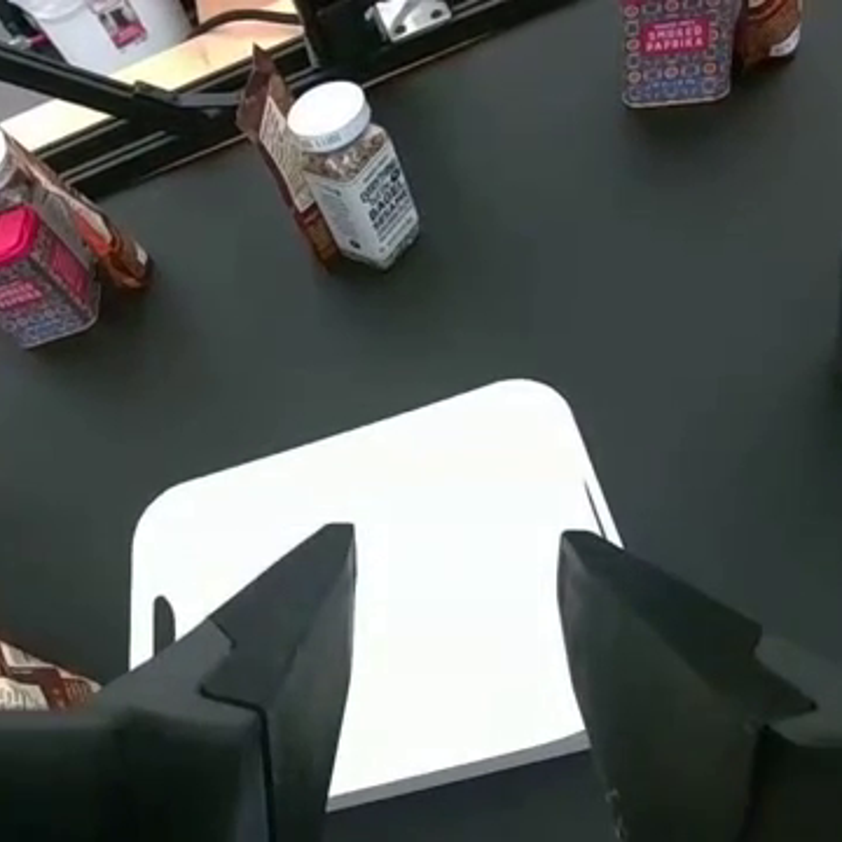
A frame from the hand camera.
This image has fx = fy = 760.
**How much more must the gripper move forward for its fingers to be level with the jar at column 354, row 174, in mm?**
The jar at column 354, row 174: 353mm.

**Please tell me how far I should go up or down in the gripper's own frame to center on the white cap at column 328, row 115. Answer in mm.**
For the arm to point straight at the white cap at column 328, row 115, its up/down shift in gripper coordinates is 69mm up.

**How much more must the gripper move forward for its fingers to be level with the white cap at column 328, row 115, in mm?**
The white cap at column 328, row 115: 349mm.

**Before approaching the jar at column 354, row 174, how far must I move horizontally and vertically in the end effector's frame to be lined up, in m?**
To center the jar at column 354, row 174 on the tool axis, the gripper moves 0.033m to the left and 0.038m up.

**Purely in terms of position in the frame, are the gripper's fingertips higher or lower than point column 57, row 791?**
In the frame, the gripper's fingertips appear higher than point column 57, row 791.

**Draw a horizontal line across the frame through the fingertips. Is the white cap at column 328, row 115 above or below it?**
In the frame, the white cap at column 328, row 115 is above the fingertips.

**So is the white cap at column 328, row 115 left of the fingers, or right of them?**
The white cap at column 328, row 115? left.

